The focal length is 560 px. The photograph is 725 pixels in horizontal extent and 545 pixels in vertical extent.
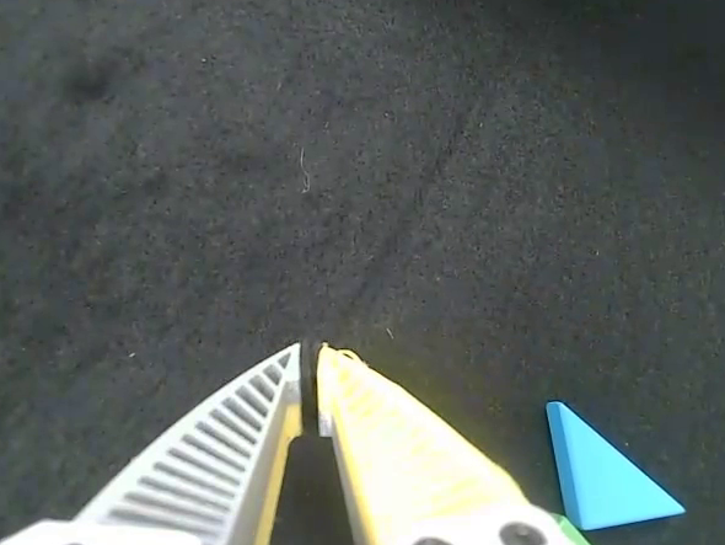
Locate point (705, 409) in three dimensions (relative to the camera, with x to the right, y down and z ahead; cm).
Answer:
(10.5, 4.2, 17.7)

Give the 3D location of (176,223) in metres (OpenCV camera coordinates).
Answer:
(-0.052, -0.014, 0.154)

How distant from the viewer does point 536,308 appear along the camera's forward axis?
17.3 centimetres

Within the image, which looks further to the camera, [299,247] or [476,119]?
[476,119]

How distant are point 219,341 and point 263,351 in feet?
0.04

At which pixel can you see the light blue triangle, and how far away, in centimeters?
(600, 477), 15.4 centimeters

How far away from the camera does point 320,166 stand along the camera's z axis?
16.9 cm

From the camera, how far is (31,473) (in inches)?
5.12

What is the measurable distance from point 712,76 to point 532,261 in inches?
4.38

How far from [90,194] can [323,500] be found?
0.336 feet

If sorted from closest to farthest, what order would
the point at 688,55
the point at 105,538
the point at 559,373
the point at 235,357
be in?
the point at 105,538, the point at 235,357, the point at 559,373, the point at 688,55

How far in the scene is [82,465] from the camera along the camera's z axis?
133 mm

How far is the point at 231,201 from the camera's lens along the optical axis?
159 millimetres

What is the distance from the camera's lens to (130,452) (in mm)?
136

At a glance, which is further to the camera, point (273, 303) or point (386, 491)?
point (273, 303)

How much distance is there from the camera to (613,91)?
20.2 centimetres

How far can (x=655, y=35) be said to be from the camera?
0.21 metres

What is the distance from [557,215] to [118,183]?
0.438 feet
